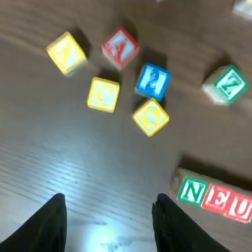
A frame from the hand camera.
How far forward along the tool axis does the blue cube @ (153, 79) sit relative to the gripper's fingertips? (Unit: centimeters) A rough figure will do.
17 cm along the approach axis.
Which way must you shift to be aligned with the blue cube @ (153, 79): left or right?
Right.
